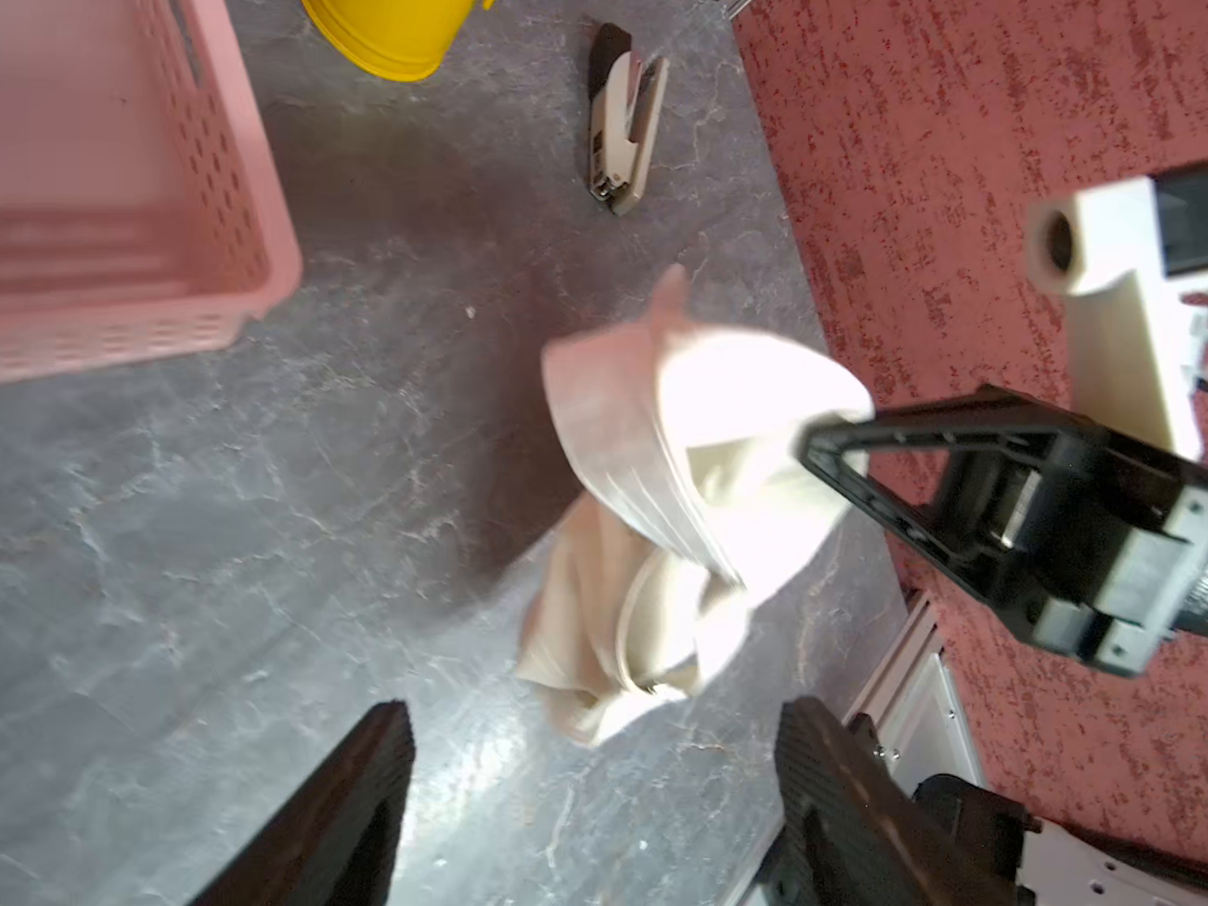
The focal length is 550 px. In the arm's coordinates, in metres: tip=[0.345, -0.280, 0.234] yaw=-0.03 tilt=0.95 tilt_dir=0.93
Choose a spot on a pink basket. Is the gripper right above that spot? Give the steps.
Pink basket: at (57, 225)
Where the gripper would land: (304, 630)
Gap right in the picture ~ -0.115 m
Gap up in the picture ~ 0.159 m
Picture right, in the arm's axes = (cos(yaw), sin(yaw)) = (cos(-0.03), sin(-0.03)) = (1.000, -0.030)
Picture up, in the arm's axes = (-sin(yaw), cos(yaw)) = (0.030, 1.000)
Move = gap right * picture right + gap up * picture up = -0.115 * (1.000, -0.030) + 0.159 * (0.030, 1.000) = (-0.110, 0.162) m
New position = tip + move = (0.345, -0.280) + (-0.110, 0.162) = (0.235, -0.118) m
Length of the move = sqrt((-0.110)**2 + 0.162**2) = 0.196 m
Lined up (within 0.02 m)? 0.196 >= 0.02, so no
